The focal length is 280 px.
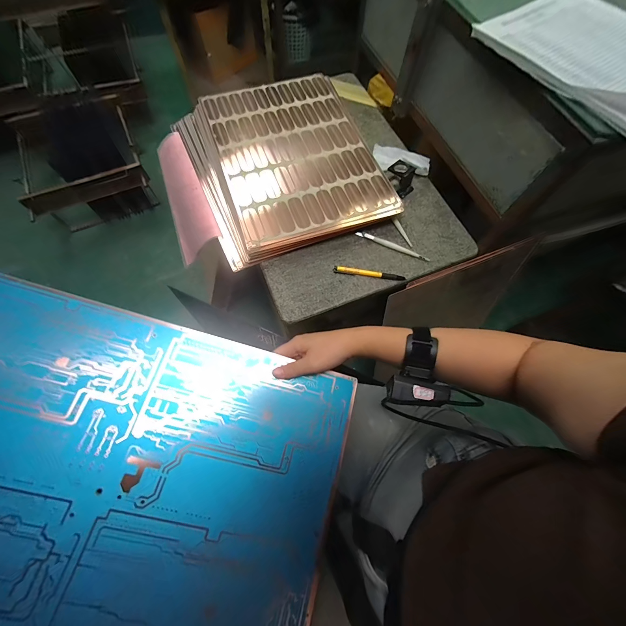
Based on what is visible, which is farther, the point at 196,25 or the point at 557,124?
the point at 196,25

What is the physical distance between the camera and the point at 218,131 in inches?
24.24

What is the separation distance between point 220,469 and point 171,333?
0.181 m

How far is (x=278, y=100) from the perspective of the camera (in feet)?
2.143

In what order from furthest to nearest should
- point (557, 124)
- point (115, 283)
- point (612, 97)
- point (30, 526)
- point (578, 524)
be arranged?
1. point (115, 283)
2. point (557, 124)
3. point (612, 97)
4. point (30, 526)
5. point (578, 524)

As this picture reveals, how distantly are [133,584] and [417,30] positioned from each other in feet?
2.978

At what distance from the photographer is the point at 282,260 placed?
0.545 metres

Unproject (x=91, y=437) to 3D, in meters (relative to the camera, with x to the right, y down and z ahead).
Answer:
(-0.256, 0.144, 0.329)

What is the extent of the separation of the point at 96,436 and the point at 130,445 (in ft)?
0.126

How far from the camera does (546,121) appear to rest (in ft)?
1.276

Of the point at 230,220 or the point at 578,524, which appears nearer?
the point at 578,524

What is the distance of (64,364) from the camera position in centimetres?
34.0

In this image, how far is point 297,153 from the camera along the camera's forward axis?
594 mm

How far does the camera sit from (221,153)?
1.936ft

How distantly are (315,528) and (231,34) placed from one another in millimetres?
1684

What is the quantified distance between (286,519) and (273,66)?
5.346ft

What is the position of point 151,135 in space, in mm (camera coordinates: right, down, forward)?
(-850, -936, 1501)

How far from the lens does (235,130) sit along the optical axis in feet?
2.034

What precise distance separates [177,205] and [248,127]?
23.4 centimetres

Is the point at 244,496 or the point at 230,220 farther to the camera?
the point at 230,220

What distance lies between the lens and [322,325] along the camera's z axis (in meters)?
0.900

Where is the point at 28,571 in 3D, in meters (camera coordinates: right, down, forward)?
(-0.281, 0.255, 0.281)

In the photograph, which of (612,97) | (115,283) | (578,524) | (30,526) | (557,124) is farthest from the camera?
(115,283)
